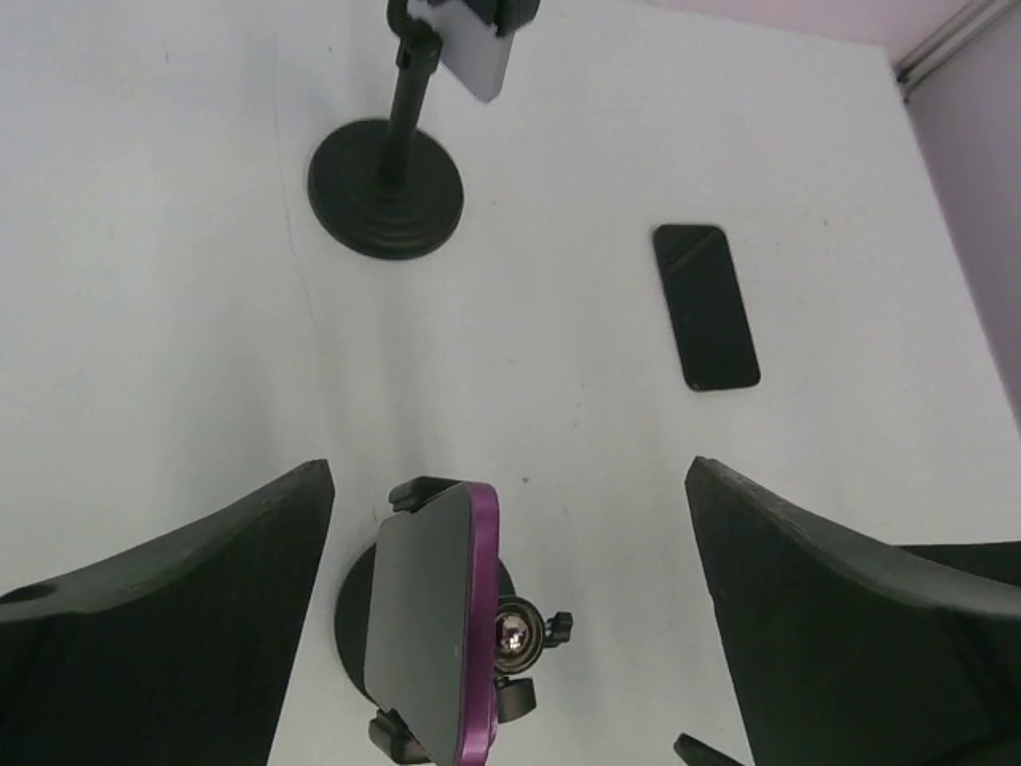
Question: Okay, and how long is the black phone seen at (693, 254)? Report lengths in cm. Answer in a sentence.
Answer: Measured along its longest side, the black phone seen at (693, 254) is about 14.6cm.

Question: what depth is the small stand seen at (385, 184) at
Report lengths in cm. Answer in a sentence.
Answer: Seen from the camera, the small stand seen at (385, 184) lies at a depth of 44.9cm.

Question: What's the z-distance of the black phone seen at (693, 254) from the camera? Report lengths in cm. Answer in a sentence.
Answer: The range from the camera to the black phone seen at (693, 254) is 53.5cm.

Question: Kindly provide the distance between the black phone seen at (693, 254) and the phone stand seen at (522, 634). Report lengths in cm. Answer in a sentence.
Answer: As the crow flies, the black phone seen at (693, 254) to the phone stand seen at (522, 634) is 39.7cm.

